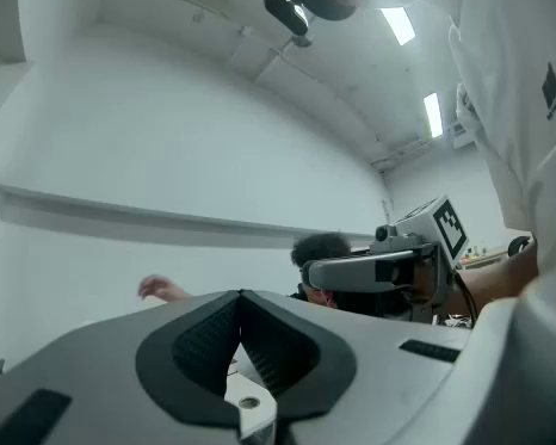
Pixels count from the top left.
| the point at (240, 307) or the point at (178, 155) farther away | The point at (178, 155) |
| the point at (325, 41) depth value | 1422 mm |
| the point at (209, 348) z distance from camera | 79 mm |
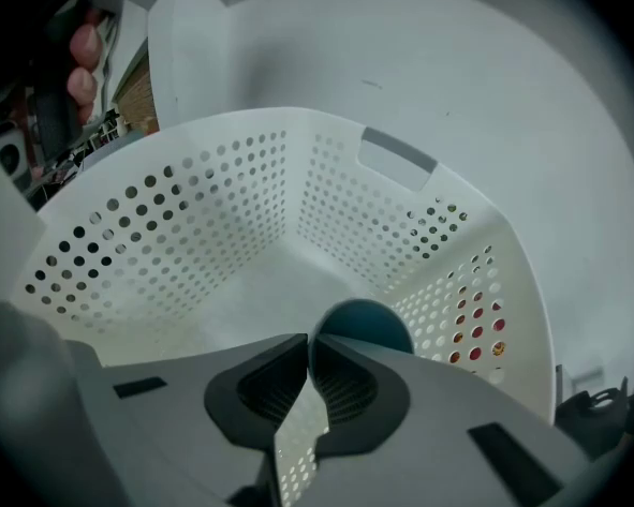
| the point at (278, 182) or the point at (263, 250) farther away | The point at (263, 250) |
| the point at (239, 254) depth value | 221 mm |
| the point at (234, 282) z distance from camera | 227 mm |
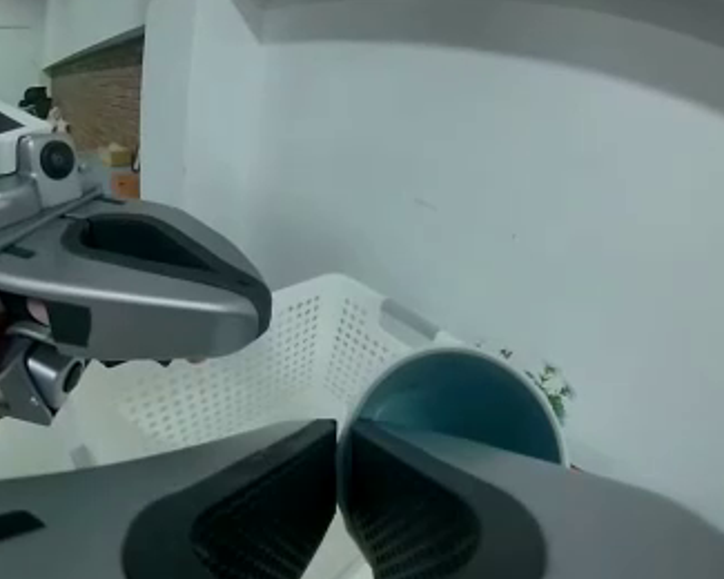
| the point at (390, 450) or the point at (580, 426) farther away | The point at (580, 426) |
| the point at (92, 18) depth value | 1353 mm |
| the point at (297, 448) z distance from camera | 91 mm |
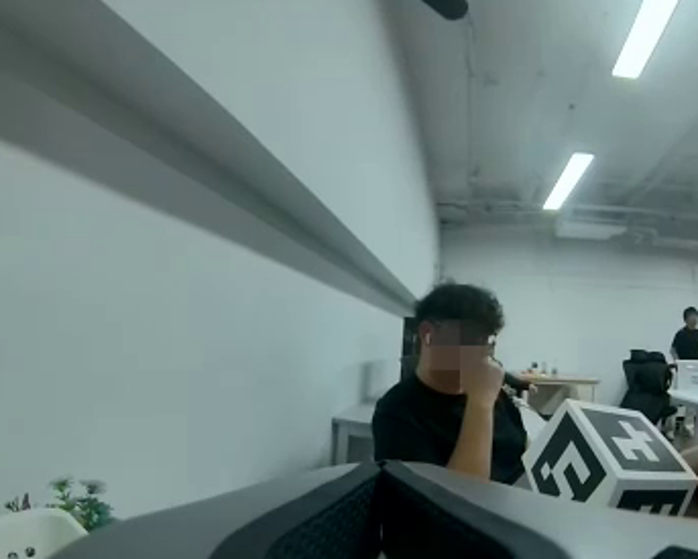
| the point at (452, 104) or the point at (125, 249) farther away | The point at (452, 104) |
| the point at (552, 301) depth value | 3999 mm |
| the point at (448, 202) z distance from camera | 4270 mm |
